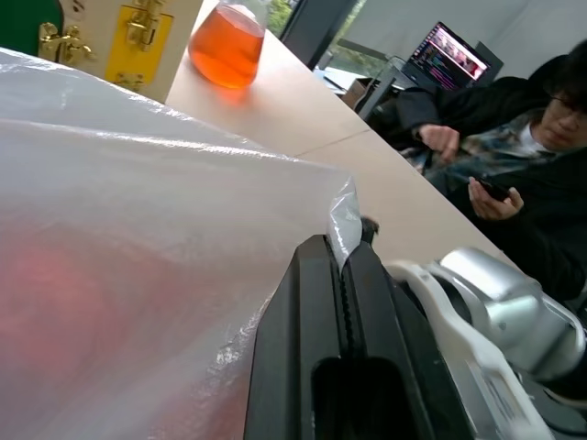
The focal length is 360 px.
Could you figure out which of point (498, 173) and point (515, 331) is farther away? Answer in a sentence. It would be point (498, 173).
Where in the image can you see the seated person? (523, 120)
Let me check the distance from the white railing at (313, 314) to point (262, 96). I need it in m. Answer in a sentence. I don't see the white railing anywhere in the frame.
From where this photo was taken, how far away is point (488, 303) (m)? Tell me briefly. About 0.205 m.
